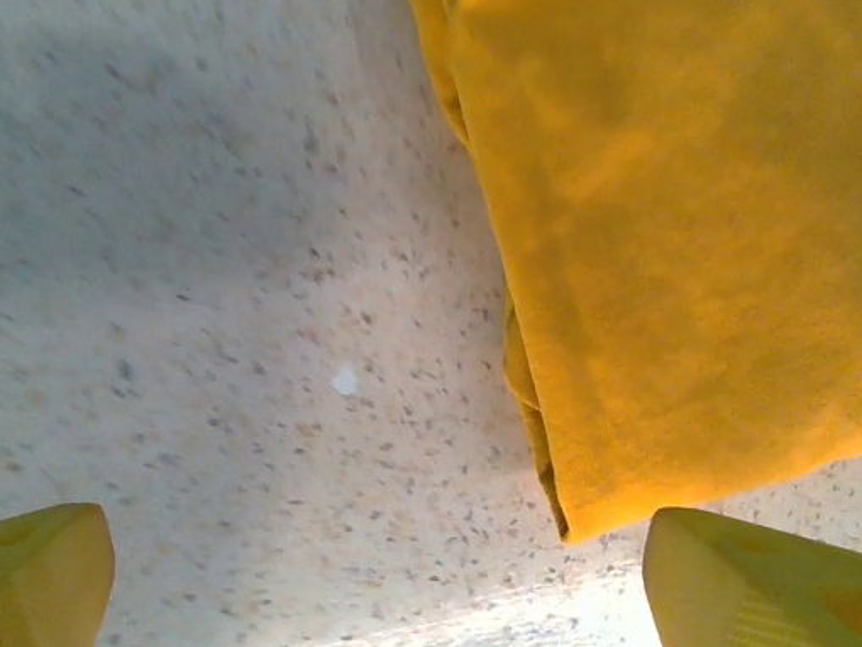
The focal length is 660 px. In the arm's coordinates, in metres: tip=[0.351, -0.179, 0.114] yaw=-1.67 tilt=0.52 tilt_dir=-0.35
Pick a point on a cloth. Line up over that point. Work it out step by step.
Cloth: pixel (668, 73)
Spot straight below the gripper: (328, 428)
Gap right in the picture ≈ 0.092 m
Gap up in the picture ≈ 0.100 m
Picture right, in the arm's axes = (cos(yaw), sin(yaw)) = (cos(-1.67), sin(-1.67)) = (-0.099, -0.995)
Picture up, in the arm's axes = (-sin(yaw), cos(yaw)) = (0.995, -0.099)
Move = gap right * picture right + gap up * picture up = 0.092 * (-0.099, -0.995) + 0.100 * (0.995, -0.099) = (0.090, -0.101) m
New position = tip + move = (0.351, -0.179) + (0.090, -0.101) = (0.441, -0.280) m
Distance to move = sqrt(0.090^2 + (-0.101)^2) = 0.135 m
Lined up already (within 0.02 m)? 0.135 >= 0.02, so no
